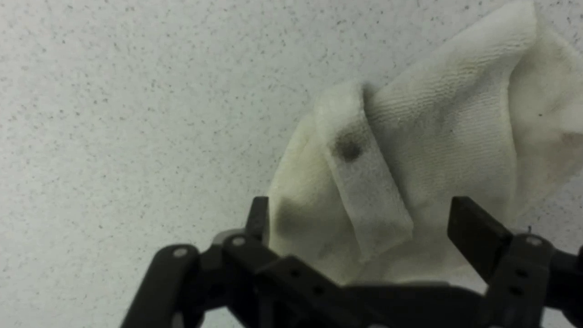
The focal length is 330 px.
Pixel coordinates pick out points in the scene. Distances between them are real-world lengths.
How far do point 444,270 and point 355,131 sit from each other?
0.122 m

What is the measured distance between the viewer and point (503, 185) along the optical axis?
18.2 cm

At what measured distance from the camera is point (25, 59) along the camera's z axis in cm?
19.4

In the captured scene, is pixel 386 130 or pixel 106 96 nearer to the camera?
pixel 386 130

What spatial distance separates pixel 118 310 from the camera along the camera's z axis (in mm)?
268

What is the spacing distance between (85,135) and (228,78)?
0.101 meters

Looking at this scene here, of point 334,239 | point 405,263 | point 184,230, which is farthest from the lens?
point 184,230

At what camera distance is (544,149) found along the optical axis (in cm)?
19.8

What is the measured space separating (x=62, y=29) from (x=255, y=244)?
17.0 cm

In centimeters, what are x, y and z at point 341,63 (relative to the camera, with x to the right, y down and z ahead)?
(2.7, -5.6, 18.5)

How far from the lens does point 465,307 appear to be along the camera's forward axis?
0.087m

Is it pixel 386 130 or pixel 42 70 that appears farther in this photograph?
pixel 42 70

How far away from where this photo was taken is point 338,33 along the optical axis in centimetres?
17.9

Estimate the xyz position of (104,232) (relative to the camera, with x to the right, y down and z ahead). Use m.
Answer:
(-0.135, 0.049, 0.240)

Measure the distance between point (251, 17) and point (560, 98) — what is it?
0.579ft

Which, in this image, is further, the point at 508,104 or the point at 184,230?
the point at 184,230

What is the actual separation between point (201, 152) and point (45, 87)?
0.323ft

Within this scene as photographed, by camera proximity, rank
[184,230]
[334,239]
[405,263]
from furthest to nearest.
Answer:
[184,230] > [405,263] > [334,239]

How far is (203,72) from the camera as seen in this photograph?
7.52 inches

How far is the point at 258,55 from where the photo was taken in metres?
0.186

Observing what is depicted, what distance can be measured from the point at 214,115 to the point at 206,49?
3.7 cm

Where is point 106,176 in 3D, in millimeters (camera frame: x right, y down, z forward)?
(-123, 8, 222)

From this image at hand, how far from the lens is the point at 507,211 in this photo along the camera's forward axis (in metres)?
0.195
